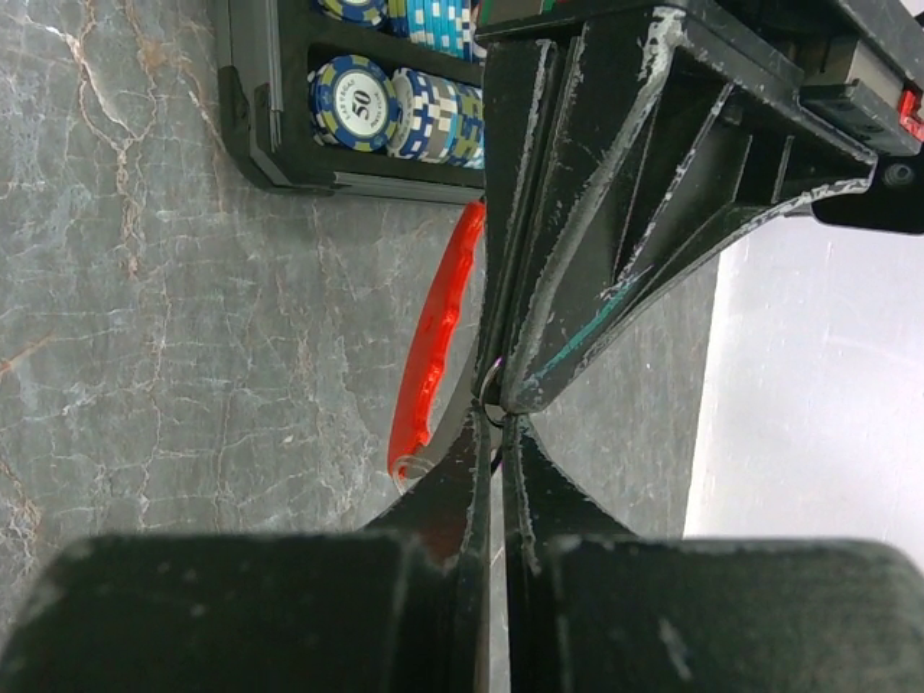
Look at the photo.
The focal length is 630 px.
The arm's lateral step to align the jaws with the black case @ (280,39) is 3.3 inches left.
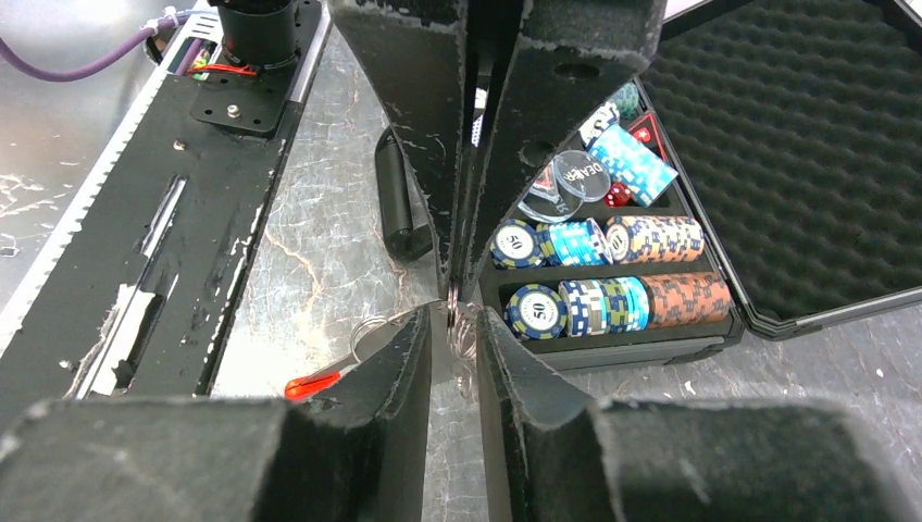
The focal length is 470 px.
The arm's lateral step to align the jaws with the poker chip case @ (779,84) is 11.5 inches right.
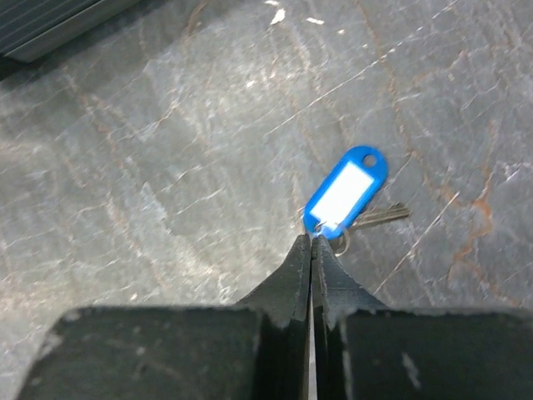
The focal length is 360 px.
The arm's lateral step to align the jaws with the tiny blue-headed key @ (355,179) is 0.8 inches right.
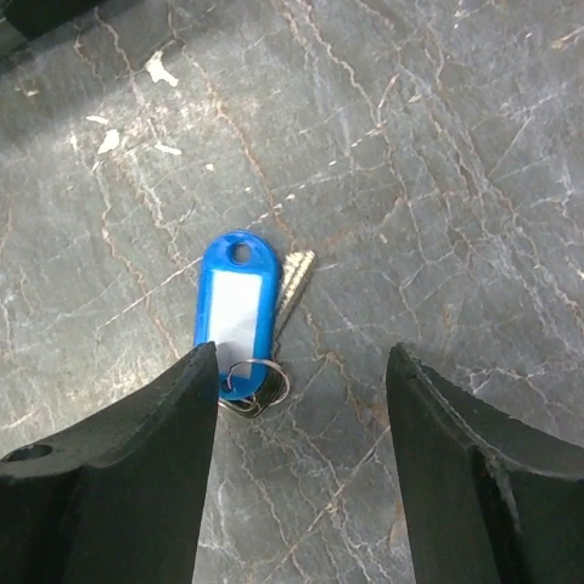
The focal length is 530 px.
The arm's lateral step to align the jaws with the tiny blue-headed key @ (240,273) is 0.7 inches left.
